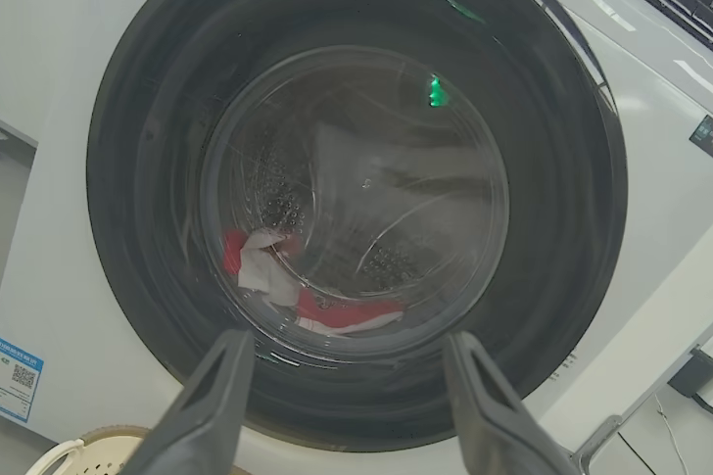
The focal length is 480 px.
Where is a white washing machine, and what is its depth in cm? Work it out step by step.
Position in the image: (409, 133)
Endpoints: (75, 34), (645, 299)
Apparent size = √((645 − 75)² + (299 − 34)²) = 629 px
Real size ≈ 56.8 cm
Depth = focal length × real size / apparent size = 480 × 56.8 / 629 = 43.3 cm
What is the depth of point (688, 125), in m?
0.38
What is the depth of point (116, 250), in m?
0.44
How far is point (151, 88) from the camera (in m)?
0.40
